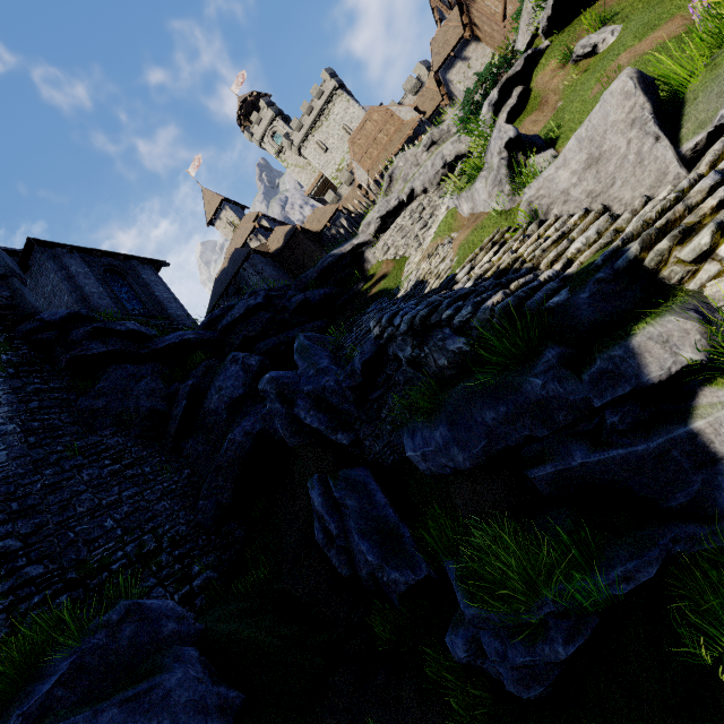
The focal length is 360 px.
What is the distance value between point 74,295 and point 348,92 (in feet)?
171

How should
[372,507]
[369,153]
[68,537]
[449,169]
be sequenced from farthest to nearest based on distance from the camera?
[369,153] → [449,169] → [68,537] → [372,507]

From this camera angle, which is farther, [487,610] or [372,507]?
[372,507]

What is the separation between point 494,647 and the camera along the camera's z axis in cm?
447

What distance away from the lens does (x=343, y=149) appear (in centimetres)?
5128

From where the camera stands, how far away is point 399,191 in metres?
20.1

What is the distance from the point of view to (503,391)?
14.6 ft

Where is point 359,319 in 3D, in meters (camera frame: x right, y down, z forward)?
(-0.10, -1.49, 12.72)

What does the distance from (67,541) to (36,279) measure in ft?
48.2

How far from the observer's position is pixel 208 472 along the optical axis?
1344 centimetres

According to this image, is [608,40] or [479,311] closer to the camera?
[479,311]

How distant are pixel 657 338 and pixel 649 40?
352 inches

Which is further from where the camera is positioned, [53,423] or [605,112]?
[53,423]

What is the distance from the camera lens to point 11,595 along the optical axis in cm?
855

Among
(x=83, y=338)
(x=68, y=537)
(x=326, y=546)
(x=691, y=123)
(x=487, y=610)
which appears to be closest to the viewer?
(x=487, y=610)

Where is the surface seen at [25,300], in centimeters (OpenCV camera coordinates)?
(-1368, -251, 1471)

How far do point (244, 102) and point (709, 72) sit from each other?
71.7 metres

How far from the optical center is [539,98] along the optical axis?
10883 millimetres

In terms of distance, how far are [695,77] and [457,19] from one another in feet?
95.4

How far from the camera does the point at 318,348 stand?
1270 centimetres

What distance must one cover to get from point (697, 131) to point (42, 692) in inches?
494

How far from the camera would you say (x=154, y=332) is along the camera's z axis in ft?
55.7

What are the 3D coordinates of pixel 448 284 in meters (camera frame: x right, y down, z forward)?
(1.93, -1.73, 8.09)
